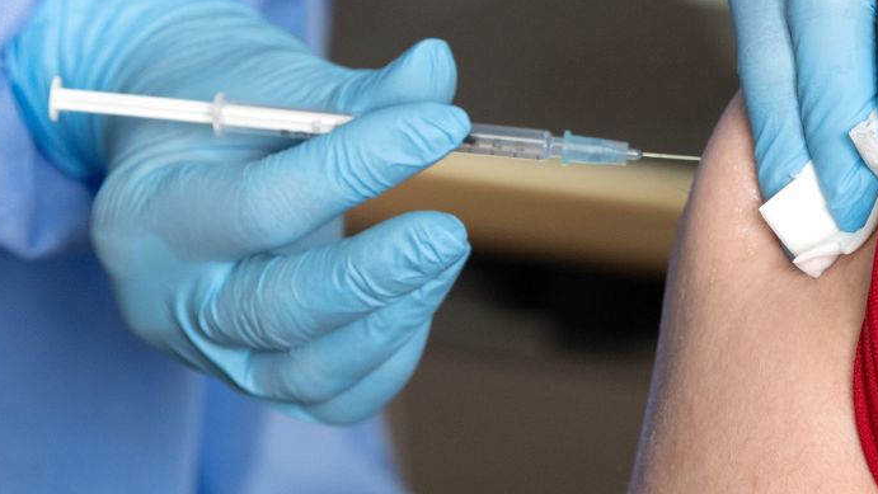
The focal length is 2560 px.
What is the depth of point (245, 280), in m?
0.628
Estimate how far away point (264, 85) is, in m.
0.649
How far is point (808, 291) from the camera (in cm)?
55.6
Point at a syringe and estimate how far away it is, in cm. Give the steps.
Pixel: (327, 121)
Opposite edges: (54, 97), (698, 160)
Size in pixels = √((698 − 54)² + (160 − 97)²) = 647 px
Actual size ≈ 15.9 cm
Distance = focal length × actual size / size in pixels = 2560 × 15.9 / 647 = 62.9 cm
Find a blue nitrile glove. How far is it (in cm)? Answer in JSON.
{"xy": [247, 189], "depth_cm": 61.2}
